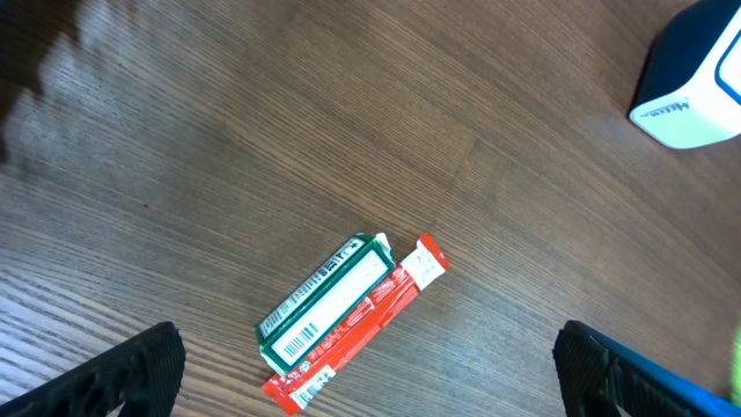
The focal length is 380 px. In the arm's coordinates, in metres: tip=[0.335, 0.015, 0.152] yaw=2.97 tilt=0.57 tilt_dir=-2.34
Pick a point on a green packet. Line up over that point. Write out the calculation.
Green packet: pixel (336, 289)
Spot straight below the gripper: (284, 260)
Gap right in the picture ≈ 0.027 m
Gap up in the picture ≈ -0.014 m
Picture right, in the arm's axes = (cos(yaw), sin(yaw)) = (cos(2.97), sin(2.97)) = (-0.985, 0.171)
Picture up, in the arm's axes = (-sin(yaw), cos(yaw)) = (-0.171, -0.985)
Move = gap right × picture right + gap up × picture up = 0.027 × (-0.985, 0.171) + (-0.014) × (-0.171, -0.985) = (-0.024, 0.018) m
Goal = tip + move = (0.335, 0.015) + (-0.024, 0.018) = (0.311, 0.033) m
Length of the move = √((-0.024)² + 0.018²) = 0.030 m
Lined up before moving (within 0.02 m)? 0.030 ≥ 0.02, so no
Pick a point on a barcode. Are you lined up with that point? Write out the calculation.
Barcode: pixel (309, 331)
Spot straight below the gripper: (284, 260)
Gap right in the picture ≈ 0.011 m
Gap up in the picture ≈ -0.038 m
Picture right, in the arm's axes = (cos(yaw), sin(yaw)) = (cos(2.97), sin(2.97)) = (-0.985, 0.171)
Picture up, in the arm's axes = (-sin(yaw), cos(yaw)) = (-0.171, -0.985)
Move = gap right × picture right + gap up × picture up = 0.011 × (-0.985, 0.171) + (-0.038) × (-0.171, -0.985) = (-0.004, 0.039) m
Goal = tip + move = (0.335, 0.015) + (-0.004, 0.039) = (0.331, 0.054) m
Length of the move = √((-0.004)² + 0.039²) = 0.039 m
Lined up (within 0.02 m)? 0.039 ≥ 0.02, so no
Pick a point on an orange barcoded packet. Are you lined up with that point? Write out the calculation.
Orange barcoded packet: pixel (292, 389)
Spot straight below the gripper: (284, 260)
Gap right in the picture ≈ 0.005 m
Gap up in the picture ≈ -0.084 m
Picture right, in the arm's axes = (cos(yaw), sin(yaw)) = (cos(2.97), sin(2.97)) = (-0.985, 0.171)
Picture up, in the arm's axes = (-sin(yaw), cos(yaw)) = (-0.171, -0.985)
Move = gap right × picture right + gap up × picture up = 0.005 × (-0.985, 0.171) + (-0.084) × (-0.171, -0.985) = (0.009, 0.084) m
Goal = tip + move = (0.335, 0.015) + (0.009, 0.084) = (0.344, 0.099) m
Length of the move = √(0.009² + 0.084²) = 0.084 m
Lined up (within 0.02 m)? 0.084 ≥ 0.02, so no
